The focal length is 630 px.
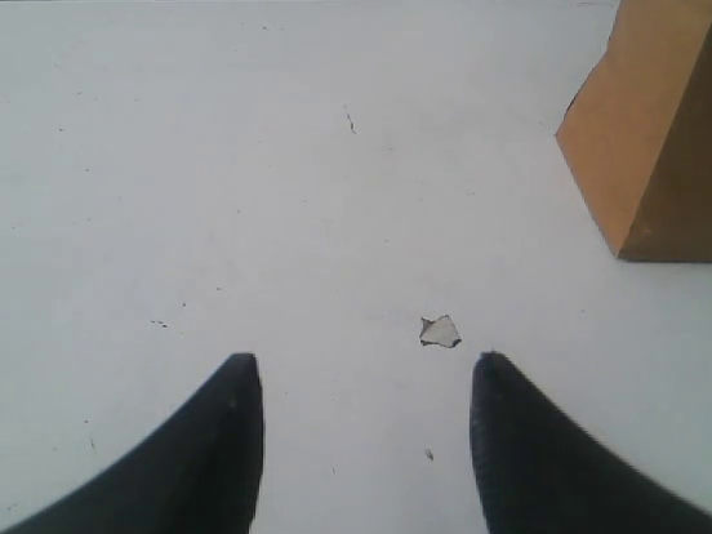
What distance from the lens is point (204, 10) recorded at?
0.66 m

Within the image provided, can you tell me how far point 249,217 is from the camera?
1.359 feet

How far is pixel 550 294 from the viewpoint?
0.37 m

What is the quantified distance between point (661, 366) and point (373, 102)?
0.31 meters

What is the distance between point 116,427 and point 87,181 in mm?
211

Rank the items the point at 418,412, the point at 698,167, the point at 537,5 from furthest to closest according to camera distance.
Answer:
1. the point at 537,5
2. the point at 698,167
3. the point at 418,412

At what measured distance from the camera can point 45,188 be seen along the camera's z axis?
429mm

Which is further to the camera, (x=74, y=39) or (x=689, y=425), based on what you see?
(x=74, y=39)

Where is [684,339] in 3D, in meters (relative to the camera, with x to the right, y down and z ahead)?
(0.178, 0.039, 0.350)

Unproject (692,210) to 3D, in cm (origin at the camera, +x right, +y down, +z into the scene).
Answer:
(19.6, -3.3, 37.1)

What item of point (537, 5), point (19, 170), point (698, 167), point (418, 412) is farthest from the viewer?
point (537, 5)

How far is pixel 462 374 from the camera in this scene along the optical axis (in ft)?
1.06

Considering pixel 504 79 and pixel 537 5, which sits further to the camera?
pixel 537 5

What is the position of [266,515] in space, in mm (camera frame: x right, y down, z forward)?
(-36, 100, 264)

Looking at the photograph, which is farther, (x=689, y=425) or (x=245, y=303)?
(x=245, y=303)

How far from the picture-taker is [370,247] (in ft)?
1.30

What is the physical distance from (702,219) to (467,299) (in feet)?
0.48

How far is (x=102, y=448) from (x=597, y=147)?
34.5cm

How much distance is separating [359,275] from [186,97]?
0.835ft

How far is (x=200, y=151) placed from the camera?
470 mm

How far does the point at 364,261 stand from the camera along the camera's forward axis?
1.268 ft

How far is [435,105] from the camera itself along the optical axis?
1.746 feet

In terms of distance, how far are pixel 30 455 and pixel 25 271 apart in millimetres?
130
